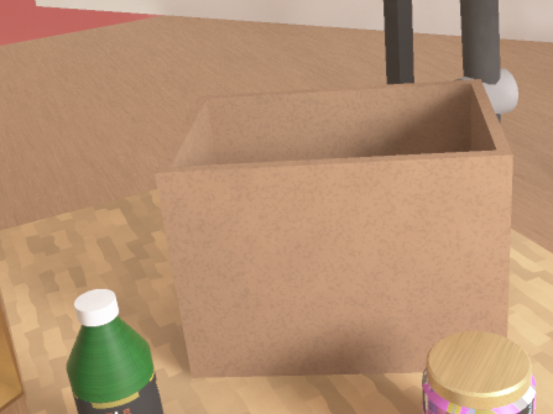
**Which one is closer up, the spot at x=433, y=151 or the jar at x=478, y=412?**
The jar at x=478, y=412.

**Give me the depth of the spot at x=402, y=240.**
684 millimetres.

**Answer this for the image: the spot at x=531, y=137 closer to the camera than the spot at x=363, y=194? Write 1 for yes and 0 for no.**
0

